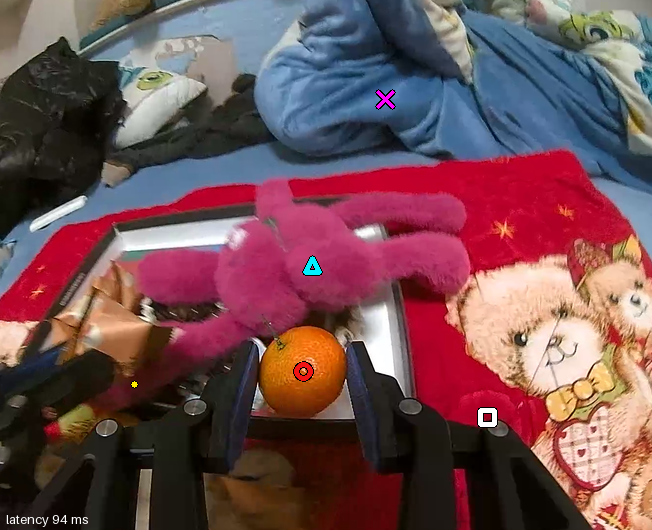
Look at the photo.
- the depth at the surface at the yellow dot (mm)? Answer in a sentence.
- Its depth is about 131 mm.
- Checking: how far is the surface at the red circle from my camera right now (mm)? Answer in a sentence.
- It's about 105 mm away.
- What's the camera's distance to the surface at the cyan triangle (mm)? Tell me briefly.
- Estimated at 148 mm.
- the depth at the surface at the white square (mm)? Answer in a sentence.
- I'd estimate 144 mm.
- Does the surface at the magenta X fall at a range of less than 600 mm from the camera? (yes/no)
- Yes.
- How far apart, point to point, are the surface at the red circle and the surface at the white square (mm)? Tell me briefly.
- ~124 mm
